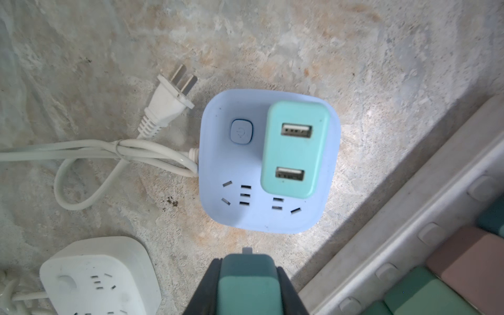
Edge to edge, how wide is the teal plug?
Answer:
25 mm
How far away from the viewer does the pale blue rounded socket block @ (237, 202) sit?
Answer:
136 mm
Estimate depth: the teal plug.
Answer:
73 mm
